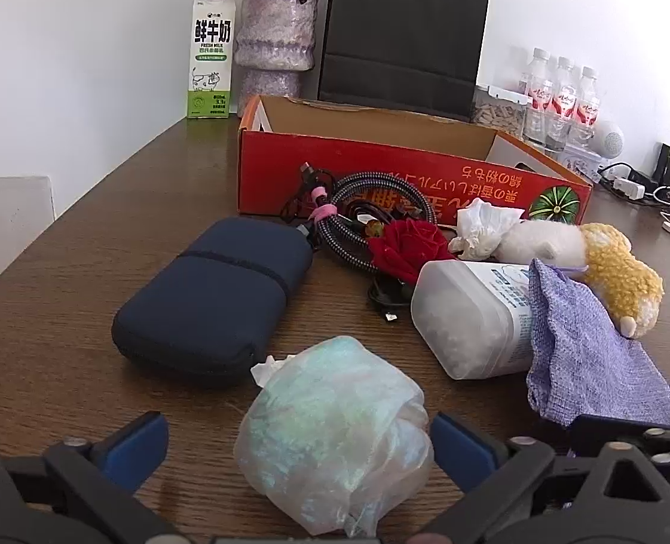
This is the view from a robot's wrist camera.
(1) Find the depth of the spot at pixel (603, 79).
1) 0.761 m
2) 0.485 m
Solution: 1
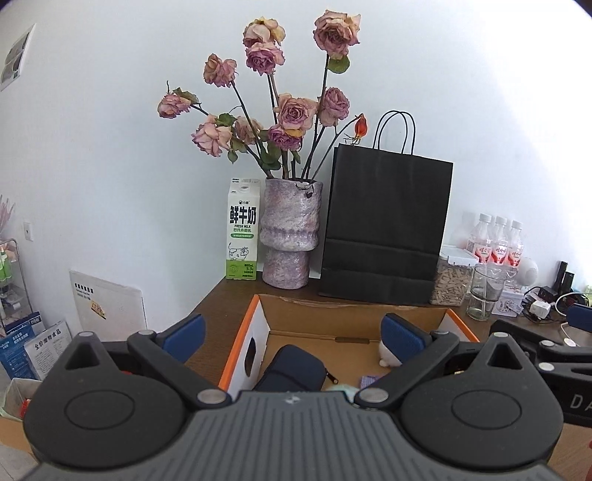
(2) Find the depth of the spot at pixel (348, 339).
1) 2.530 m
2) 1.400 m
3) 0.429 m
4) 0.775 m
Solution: 3
